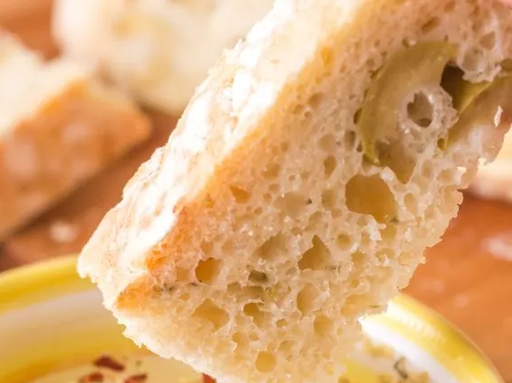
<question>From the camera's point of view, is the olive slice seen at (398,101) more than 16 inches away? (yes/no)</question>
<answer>No.</answer>
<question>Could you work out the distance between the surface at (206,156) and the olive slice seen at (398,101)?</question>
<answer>About 1.1 inches.</answer>
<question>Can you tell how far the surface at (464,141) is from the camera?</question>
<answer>The depth is 9.9 inches.</answer>
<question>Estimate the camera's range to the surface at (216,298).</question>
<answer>About 10.3 inches.</answer>
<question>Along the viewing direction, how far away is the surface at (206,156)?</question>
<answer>9.8 inches, roughly.</answer>
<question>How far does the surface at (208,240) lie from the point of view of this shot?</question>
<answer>Estimated at 9.9 inches.</answer>
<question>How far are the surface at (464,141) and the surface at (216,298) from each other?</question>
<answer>Approximately 1.7 inches.</answer>
